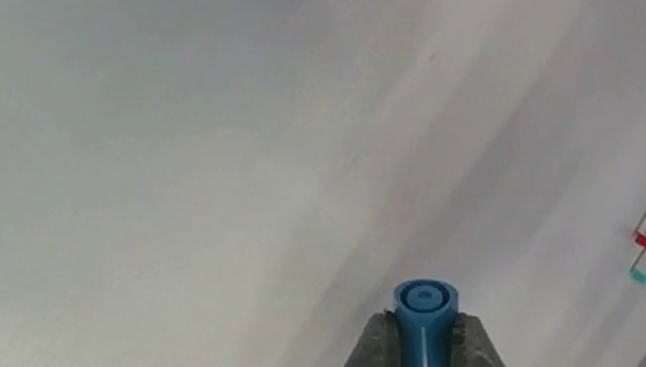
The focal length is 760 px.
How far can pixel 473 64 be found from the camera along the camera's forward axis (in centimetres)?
21.0

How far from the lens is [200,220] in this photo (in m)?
0.164

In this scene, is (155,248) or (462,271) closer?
(155,248)

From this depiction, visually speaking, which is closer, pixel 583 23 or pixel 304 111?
pixel 304 111

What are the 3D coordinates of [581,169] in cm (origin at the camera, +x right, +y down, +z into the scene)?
(11.2, -0.6, 31.5)

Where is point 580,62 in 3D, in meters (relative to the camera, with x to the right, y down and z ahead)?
(0.091, -0.043, 0.260)

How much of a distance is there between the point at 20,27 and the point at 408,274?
0.155 metres

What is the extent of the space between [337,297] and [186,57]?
100mm

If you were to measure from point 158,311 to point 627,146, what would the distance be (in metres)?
0.256

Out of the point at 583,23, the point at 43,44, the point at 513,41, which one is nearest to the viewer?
the point at 43,44

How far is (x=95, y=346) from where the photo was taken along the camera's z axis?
0.160m

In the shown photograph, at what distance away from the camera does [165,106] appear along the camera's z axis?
0.471 ft

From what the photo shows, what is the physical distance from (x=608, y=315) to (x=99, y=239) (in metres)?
0.425

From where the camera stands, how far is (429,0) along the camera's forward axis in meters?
0.183

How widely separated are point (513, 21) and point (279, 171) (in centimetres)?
8.7

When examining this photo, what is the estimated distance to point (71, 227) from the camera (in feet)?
0.465

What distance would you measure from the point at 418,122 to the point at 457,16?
30mm

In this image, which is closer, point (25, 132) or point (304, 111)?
point (25, 132)

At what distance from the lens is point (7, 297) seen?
0.139 m

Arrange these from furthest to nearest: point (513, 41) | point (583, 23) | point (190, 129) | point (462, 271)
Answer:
point (462, 271) > point (583, 23) > point (513, 41) > point (190, 129)

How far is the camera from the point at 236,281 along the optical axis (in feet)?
0.598

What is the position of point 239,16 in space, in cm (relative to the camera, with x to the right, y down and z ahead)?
(-1.5, -3.0, 14.5)

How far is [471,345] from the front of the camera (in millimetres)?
119
